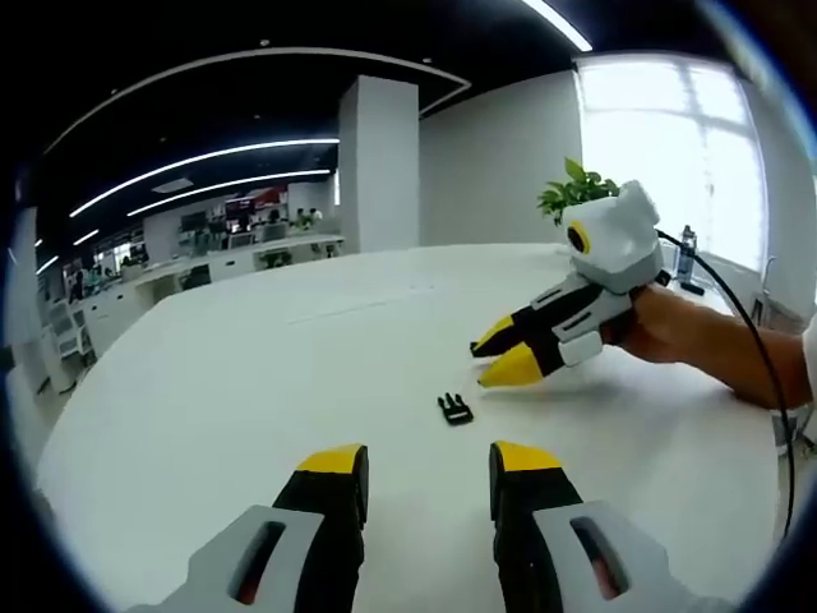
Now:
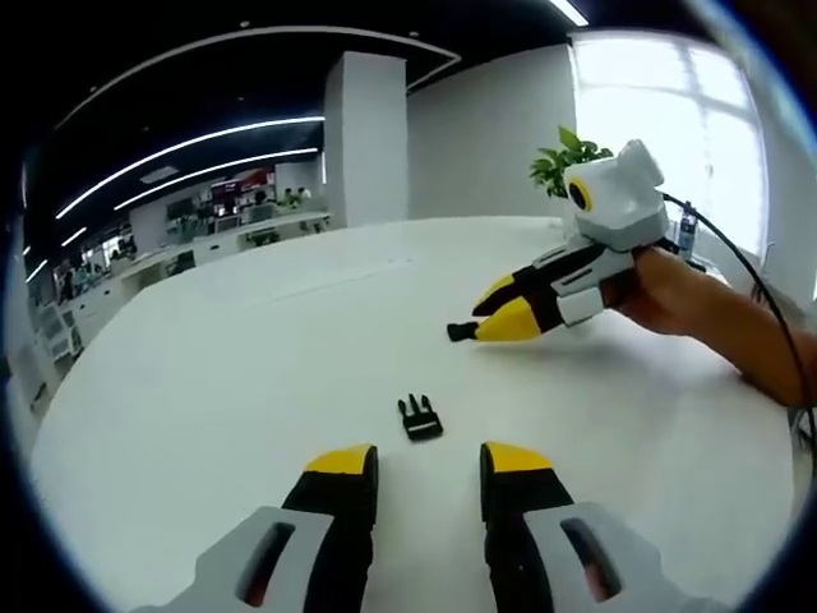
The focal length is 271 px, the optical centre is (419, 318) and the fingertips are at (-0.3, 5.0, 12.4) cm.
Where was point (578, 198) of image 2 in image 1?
[577, 241]
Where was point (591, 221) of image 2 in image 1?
[589, 263]
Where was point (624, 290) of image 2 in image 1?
[622, 330]
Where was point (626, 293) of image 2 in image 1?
[623, 332]
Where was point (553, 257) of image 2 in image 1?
[551, 297]
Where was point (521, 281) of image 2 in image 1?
[520, 323]
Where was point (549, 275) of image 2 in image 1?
[549, 318]
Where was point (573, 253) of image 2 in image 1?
[570, 293]
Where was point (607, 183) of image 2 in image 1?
[605, 225]
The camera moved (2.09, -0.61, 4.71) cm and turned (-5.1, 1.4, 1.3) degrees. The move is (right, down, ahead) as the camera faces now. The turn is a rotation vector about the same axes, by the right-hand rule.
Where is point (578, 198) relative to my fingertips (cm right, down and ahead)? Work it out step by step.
Match in image 1: (577, 241)
Lens distortion: too large to triangulate
Estimated depth: about 16.1 cm
Right of the camera: about 11.9 cm
Down from the camera: about -8.9 cm
Offset = (right, down, depth) - fingertips = (11.9, -8.9, 16.1) - (-0.3, 5.0, 12.4) = (12.2, -13.9, 3.7) cm
Between the fingers? no
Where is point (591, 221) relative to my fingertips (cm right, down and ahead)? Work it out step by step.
Match in image 1: (589, 263)
Lens distortion: too large to triangulate
Estimated depth: about 15.7 cm
Right of the camera: about 12.4 cm
Down from the camera: about -7.0 cm
Offset = (right, down, depth) - fingertips = (12.4, -7.0, 15.7) - (-0.3, 5.0, 12.4) = (12.7, -12.0, 3.3) cm
Between the fingers? no
